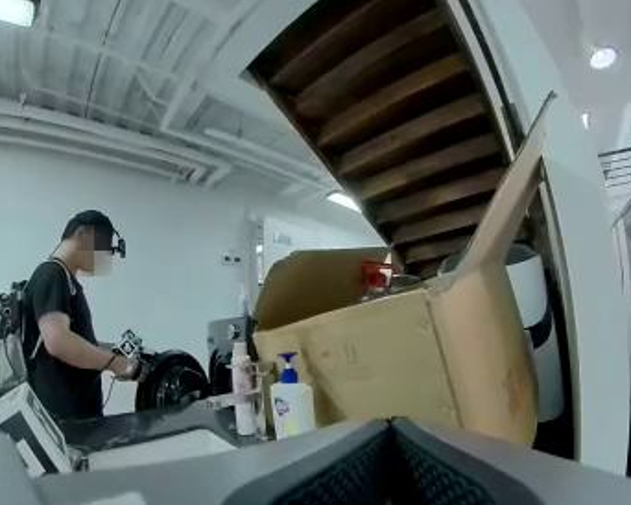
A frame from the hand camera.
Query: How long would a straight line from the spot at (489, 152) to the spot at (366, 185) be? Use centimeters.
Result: 100.4 centimeters
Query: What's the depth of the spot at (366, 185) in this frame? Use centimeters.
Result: 226.4 centimeters
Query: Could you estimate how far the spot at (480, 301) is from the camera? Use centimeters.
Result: 39.5 centimeters
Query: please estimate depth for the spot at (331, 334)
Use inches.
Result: 17.8 inches
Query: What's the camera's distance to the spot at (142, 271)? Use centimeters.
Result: 242.0 centimeters
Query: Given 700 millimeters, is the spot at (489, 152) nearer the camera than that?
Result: no
